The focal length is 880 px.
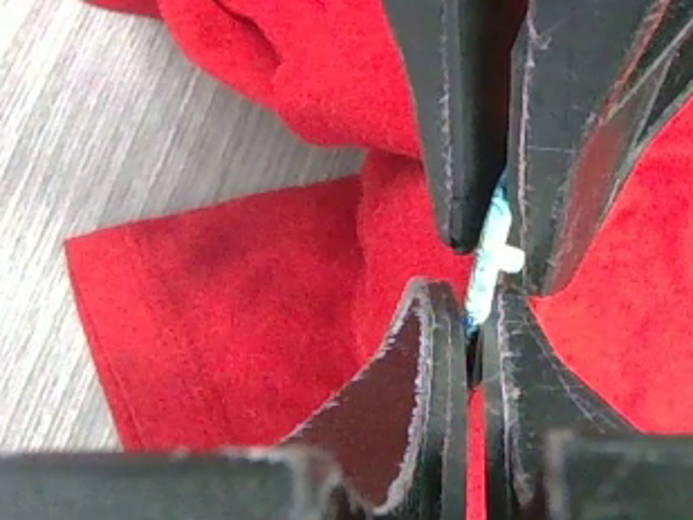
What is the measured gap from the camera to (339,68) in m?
0.304

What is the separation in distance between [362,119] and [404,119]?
0.014 meters

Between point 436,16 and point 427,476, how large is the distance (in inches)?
2.26

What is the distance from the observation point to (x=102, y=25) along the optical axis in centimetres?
31.4

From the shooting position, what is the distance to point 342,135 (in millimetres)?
303

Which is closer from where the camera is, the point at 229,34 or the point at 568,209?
the point at 568,209

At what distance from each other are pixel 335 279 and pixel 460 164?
0.170 m

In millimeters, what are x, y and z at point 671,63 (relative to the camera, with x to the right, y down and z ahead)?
(50, -30, 130)

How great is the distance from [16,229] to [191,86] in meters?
0.072

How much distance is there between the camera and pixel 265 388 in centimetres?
29.1

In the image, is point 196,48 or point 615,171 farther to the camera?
point 196,48

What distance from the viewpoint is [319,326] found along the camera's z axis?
0.967 ft

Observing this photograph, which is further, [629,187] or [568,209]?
[629,187]

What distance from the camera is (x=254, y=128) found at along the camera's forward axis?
30.9 cm

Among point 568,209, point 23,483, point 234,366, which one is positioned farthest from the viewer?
point 234,366

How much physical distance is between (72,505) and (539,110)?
0.272 ft

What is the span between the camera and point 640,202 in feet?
1.005

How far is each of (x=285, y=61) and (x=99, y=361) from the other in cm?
11.5

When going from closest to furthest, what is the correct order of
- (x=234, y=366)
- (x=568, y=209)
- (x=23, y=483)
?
(x=23, y=483)
(x=568, y=209)
(x=234, y=366)

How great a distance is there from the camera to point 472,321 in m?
0.130

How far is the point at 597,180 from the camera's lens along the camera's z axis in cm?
12.4

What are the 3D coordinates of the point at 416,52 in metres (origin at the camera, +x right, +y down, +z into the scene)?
(0.009, -0.027, 0.115)

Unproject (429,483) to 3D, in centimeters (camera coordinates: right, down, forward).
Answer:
(0.7, 1.8, 7.4)
